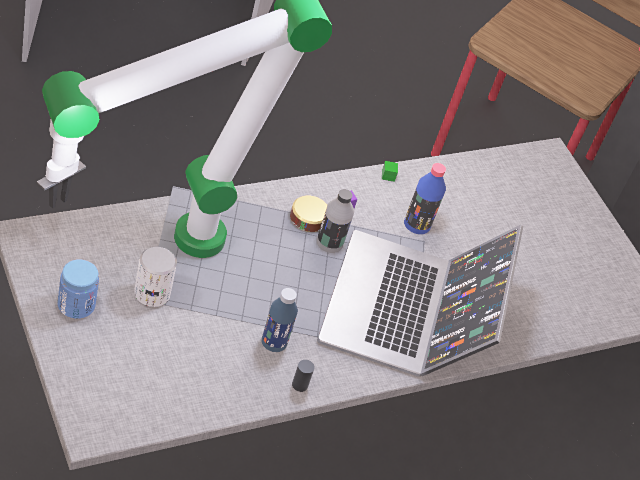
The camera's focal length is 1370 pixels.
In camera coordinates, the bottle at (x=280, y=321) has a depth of 2.70 metres.
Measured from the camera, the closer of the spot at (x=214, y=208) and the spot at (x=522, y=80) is the spot at (x=214, y=208).
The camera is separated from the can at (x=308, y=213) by 3.00 metres.
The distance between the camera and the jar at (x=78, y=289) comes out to 2.66 metres.
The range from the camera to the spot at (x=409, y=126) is 4.38 metres.
